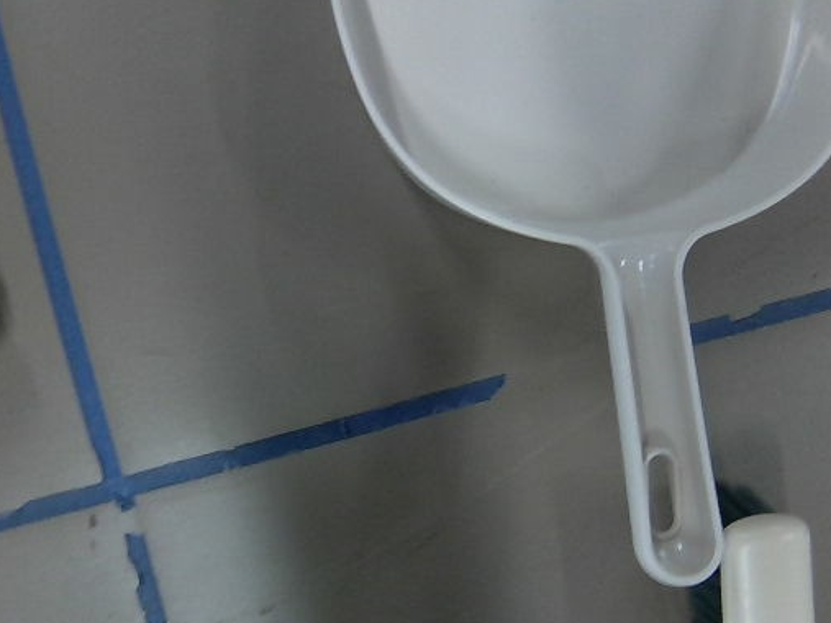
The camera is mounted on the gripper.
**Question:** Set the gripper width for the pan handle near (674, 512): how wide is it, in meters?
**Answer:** That'd be about 0.030 meters.

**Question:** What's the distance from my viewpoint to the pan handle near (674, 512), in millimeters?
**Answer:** The pan handle near (674, 512) sits about 286 millimeters away.

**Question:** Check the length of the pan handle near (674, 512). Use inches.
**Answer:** around 5.1 inches

